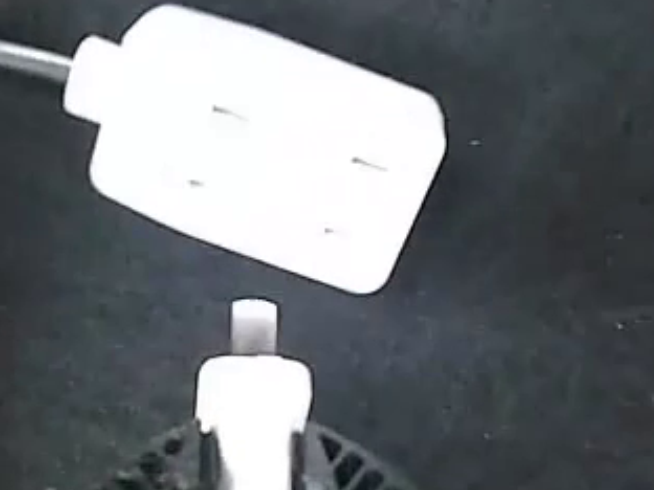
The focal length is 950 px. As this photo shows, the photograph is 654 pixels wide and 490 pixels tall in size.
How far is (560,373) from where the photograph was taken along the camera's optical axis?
6.96 inches

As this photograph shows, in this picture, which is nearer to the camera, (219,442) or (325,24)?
(219,442)

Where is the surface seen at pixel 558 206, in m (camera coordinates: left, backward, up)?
(-0.039, -0.163, 0.006)

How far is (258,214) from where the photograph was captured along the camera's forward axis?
0.14 metres

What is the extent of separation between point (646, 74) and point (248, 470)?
0.09 metres

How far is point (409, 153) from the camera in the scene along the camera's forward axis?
0.14 m

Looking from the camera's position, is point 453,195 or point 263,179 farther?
point 453,195

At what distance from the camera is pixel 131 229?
168mm

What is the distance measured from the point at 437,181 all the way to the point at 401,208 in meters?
0.02

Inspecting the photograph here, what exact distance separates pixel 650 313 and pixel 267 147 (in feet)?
0.25

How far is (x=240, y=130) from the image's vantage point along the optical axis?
5.51 inches

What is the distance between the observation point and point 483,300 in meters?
0.17

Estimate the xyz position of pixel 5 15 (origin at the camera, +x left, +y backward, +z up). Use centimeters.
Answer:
(5.1, -15.4, 3.6)

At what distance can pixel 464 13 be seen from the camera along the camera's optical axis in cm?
15.1

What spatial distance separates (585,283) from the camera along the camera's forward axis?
0.17 meters

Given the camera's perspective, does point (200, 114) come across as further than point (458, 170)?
No

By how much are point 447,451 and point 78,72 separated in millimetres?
98

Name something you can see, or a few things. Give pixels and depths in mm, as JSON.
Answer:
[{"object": "white socket", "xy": [267, 153], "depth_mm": 141}]
